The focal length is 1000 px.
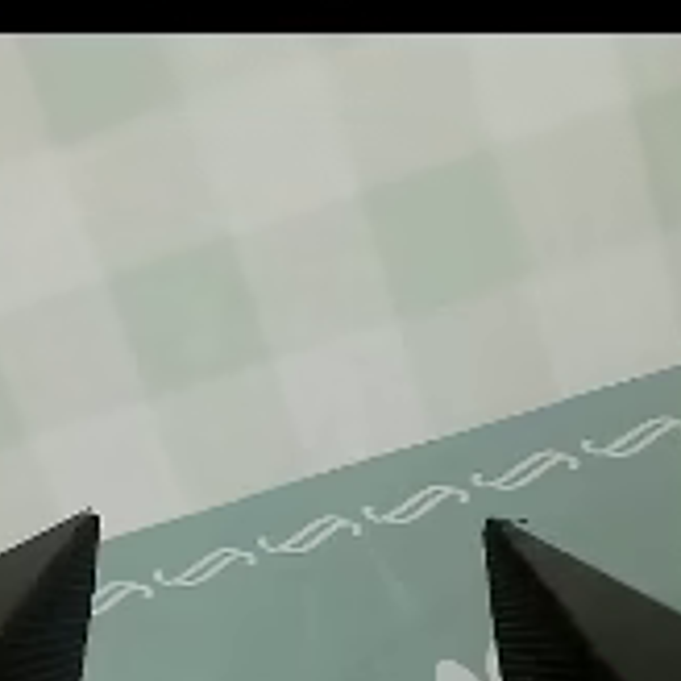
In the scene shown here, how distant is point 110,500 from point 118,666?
0.190 ft

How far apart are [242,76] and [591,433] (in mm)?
146

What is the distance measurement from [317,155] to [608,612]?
0.208 m

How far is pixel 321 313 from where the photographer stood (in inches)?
11.54

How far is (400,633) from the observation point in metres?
0.315

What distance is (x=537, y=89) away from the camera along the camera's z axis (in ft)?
0.922

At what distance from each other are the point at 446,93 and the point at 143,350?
0.114 meters

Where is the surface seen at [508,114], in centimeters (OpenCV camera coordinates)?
(4.6, -6.3, 28.2)

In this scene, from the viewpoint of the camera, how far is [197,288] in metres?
0.291

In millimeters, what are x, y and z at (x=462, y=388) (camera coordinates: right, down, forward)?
(36, 14, 299)

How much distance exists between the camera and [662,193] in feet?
0.944

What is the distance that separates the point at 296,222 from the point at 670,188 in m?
0.106

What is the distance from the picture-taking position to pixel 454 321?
0.294 meters

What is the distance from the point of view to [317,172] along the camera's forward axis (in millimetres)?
285

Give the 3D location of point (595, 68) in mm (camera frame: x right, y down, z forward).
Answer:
(70, -74, 280)

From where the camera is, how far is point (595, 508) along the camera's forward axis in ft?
1.009

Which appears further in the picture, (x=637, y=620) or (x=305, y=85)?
(x=305, y=85)

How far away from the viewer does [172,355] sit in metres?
0.295

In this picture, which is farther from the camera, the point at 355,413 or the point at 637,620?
the point at 355,413

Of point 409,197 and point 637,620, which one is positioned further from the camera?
point 409,197

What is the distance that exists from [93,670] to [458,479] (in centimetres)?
13.4
